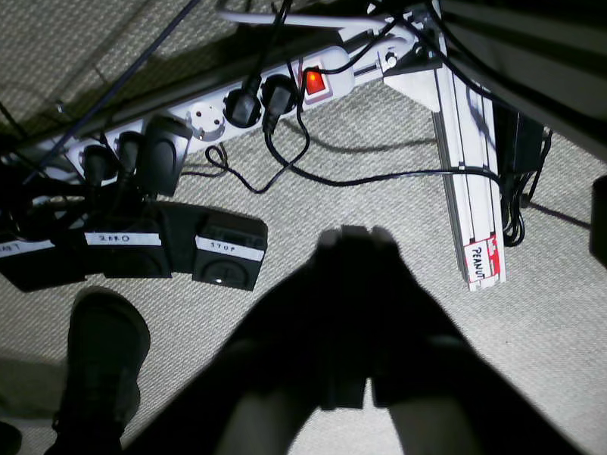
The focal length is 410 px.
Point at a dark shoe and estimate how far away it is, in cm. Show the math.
Position in the image: (108, 344)
Opposite edges: (94, 438), (115, 293)
Span in the image = sqrt((115 - 94)^2 + (438 - 293)^2) = 147 px
Physical span: about 21.6 cm
Distance from the camera = focal length * physical span / span in the image = 410 * 21.6 / 147 = 60.2 cm
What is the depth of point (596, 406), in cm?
89.2
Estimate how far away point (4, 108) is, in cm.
46.0
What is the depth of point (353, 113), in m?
0.481
